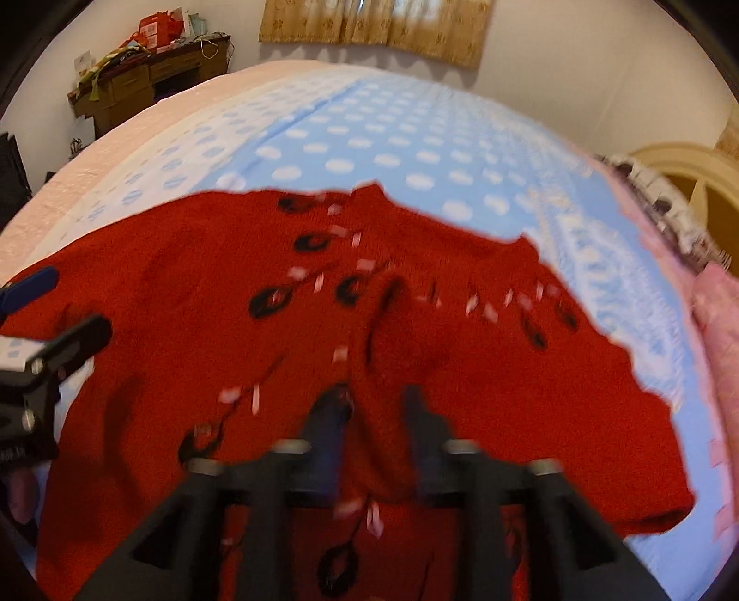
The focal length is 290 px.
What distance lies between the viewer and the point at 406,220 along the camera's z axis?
223 mm

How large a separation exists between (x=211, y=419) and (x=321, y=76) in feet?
2.70

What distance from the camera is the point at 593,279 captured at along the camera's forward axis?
25.0cm

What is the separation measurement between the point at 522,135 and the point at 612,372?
0.63 metres

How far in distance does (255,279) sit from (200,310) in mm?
41

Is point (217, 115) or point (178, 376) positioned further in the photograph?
point (217, 115)

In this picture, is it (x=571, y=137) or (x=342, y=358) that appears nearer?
(x=342, y=358)

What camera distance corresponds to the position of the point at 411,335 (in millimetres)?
159

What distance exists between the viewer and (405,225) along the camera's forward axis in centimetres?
22.0

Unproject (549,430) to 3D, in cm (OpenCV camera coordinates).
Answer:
(10.7, 6.7, 13.7)

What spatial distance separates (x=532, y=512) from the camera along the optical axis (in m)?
0.05

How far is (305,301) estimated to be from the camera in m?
0.17

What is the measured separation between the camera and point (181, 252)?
16.8 centimetres

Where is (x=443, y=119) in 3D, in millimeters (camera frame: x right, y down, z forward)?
(140, -392, 445)

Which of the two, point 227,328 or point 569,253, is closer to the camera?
point 227,328

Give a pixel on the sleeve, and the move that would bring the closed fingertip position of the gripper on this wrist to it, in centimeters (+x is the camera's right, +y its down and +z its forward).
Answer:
(397, 333), offset (1.4, -2.8, 3.0)

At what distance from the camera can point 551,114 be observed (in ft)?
4.14

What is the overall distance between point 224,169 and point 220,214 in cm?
9.3
